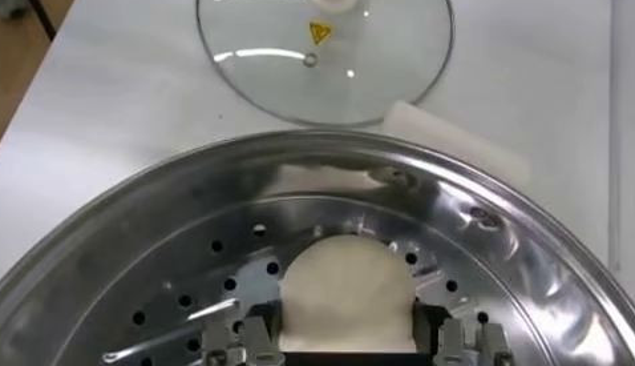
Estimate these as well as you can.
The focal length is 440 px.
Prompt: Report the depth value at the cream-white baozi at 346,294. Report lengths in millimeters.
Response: Somewhere near 228 mm.

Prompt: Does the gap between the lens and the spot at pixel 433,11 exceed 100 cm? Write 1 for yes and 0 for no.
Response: 0

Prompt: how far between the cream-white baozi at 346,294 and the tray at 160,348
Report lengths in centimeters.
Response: I'd say 9.9 cm.

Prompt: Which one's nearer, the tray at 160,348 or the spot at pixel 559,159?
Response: Should be the tray at 160,348.

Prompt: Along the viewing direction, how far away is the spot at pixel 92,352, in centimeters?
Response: It's 21.4 cm away.

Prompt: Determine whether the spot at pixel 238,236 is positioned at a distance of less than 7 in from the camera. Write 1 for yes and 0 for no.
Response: 0

